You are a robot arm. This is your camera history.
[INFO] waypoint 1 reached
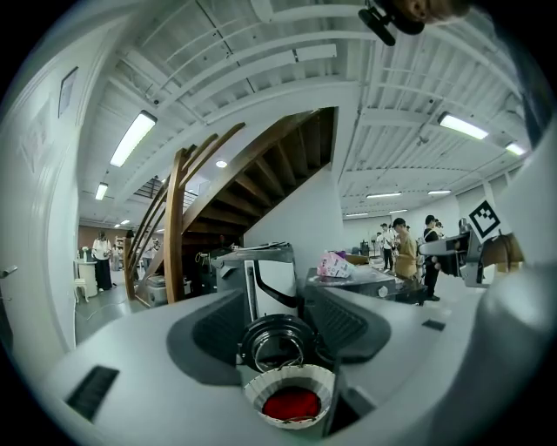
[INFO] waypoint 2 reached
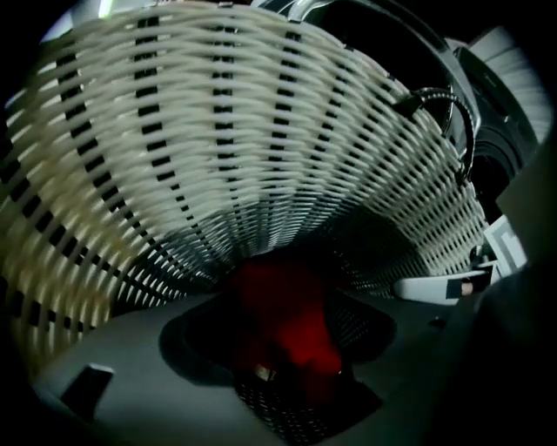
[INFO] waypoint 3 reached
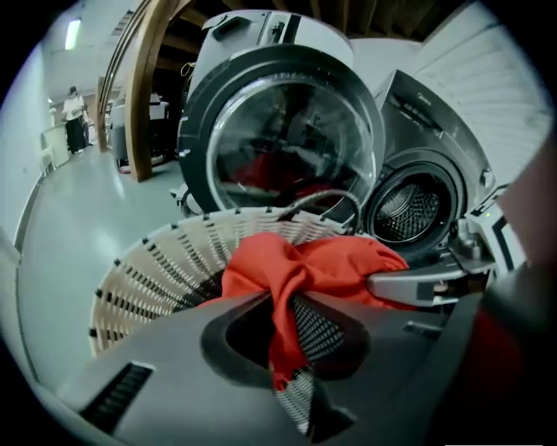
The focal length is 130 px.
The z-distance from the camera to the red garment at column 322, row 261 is 0.15 meters.
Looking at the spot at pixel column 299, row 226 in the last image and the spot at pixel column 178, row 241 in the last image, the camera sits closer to the spot at pixel column 178, row 241 in the last image.
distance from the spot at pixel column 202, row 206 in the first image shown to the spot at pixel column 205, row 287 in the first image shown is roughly 1.20 meters
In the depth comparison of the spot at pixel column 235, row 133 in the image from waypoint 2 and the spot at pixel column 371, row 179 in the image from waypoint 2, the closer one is the spot at pixel column 235, row 133 in the image from waypoint 2.
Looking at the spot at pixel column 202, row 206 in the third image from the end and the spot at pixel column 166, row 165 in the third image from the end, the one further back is the spot at pixel column 166, row 165 in the third image from the end.
